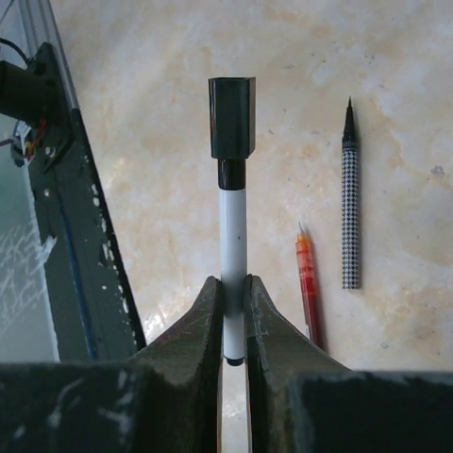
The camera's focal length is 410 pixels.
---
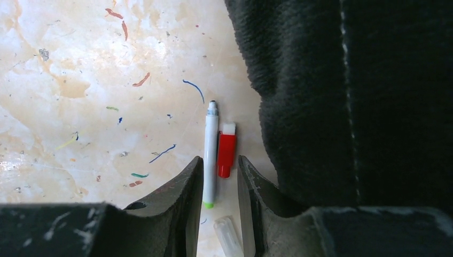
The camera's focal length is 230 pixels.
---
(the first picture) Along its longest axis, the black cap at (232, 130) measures 0.9 inches.
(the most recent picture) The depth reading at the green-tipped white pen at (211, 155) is 6.8 inches.
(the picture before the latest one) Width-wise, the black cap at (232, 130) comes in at 0.5 inches.
